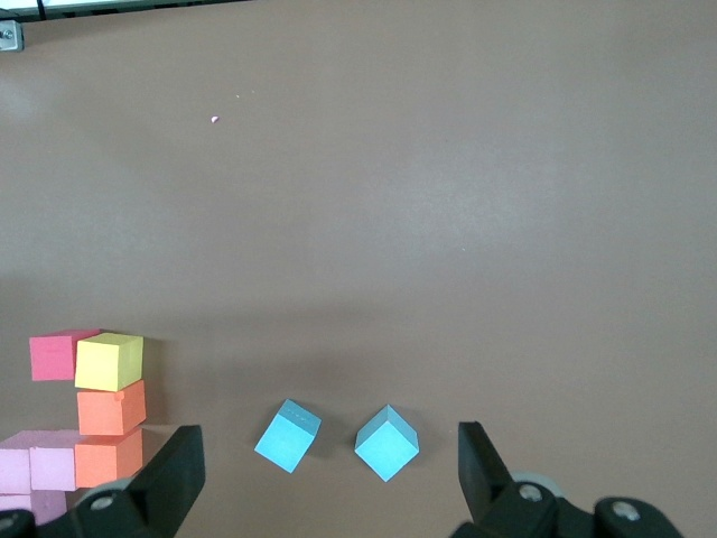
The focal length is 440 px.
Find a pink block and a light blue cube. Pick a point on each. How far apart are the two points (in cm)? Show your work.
Pink block: at (53, 352), depth ≈ 57.8 cm
Light blue cube: at (292, 430), depth ≈ 56.7 cm
Gap in the image plane ≈ 34.0 cm
Depth gap = 57.8 − 56.7 = 1.1 cm
Distance = √(gap in the image plane² + depth gap²) = √(34.0² + 1.1²) = 34.0 cm
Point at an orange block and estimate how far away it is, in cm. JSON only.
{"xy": [103, 458], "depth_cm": 57.6}
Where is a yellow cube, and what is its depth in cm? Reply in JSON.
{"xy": [108, 355], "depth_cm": 57.2}
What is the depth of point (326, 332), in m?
0.61
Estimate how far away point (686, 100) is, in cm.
56.9
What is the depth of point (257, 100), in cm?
60.5
